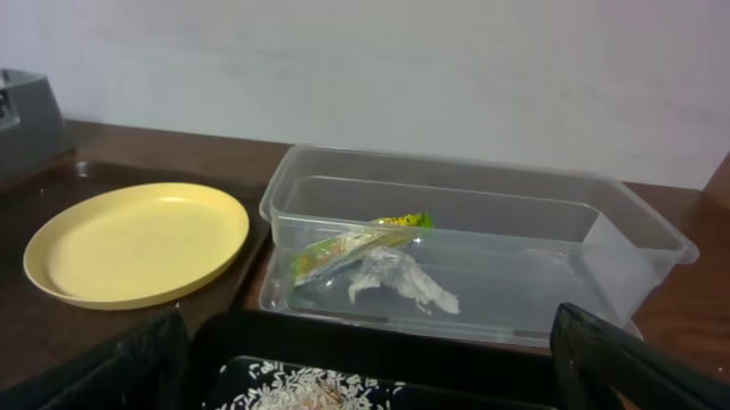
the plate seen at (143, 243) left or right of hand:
Left
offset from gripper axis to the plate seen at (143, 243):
21 centimetres left / 11 centimetres down
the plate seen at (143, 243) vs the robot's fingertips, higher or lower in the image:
Higher
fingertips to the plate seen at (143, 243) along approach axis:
24 centimetres
